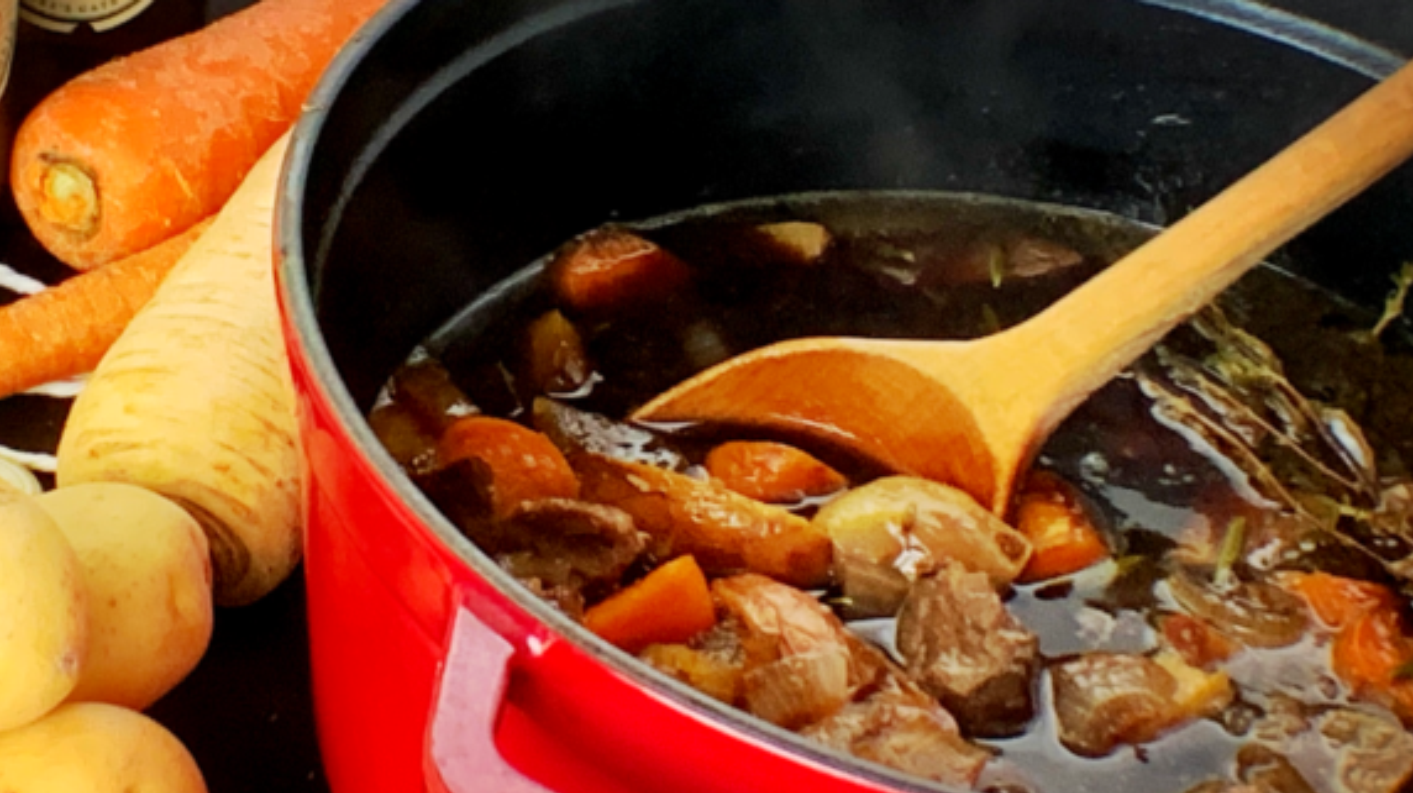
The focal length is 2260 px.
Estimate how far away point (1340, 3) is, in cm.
43.2
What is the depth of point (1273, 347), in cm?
45.2
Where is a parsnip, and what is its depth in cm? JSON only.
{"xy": [208, 401], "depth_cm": 42.7}
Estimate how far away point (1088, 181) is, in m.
0.483
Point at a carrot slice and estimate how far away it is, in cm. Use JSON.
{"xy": [616, 272], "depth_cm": 45.4}
